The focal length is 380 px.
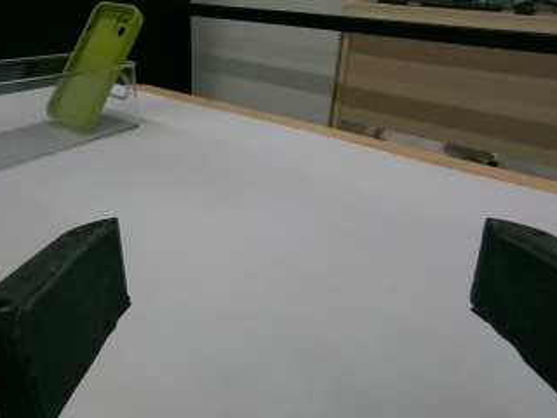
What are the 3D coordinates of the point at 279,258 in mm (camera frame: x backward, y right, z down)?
(-249, 0, 33)

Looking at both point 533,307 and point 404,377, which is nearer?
point 533,307

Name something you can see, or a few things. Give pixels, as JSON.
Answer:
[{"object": "phone case", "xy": [94, 65]}]

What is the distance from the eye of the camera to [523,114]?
1.239 m

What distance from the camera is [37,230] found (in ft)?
0.850

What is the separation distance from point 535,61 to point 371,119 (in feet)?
1.768

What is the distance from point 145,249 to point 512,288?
216 millimetres

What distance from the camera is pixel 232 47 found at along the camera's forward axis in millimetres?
1630

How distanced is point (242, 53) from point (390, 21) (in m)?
0.765

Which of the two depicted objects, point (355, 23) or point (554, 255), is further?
point (355, 23)

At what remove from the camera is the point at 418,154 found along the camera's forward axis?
486 mm

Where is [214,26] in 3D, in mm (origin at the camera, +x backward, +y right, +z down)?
(-1627, -276, -791)

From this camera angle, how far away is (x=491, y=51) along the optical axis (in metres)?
1.204

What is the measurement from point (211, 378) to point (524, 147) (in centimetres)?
142.7

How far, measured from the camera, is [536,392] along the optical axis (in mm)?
175

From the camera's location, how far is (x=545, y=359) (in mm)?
75

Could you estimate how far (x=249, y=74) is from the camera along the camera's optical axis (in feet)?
5.408
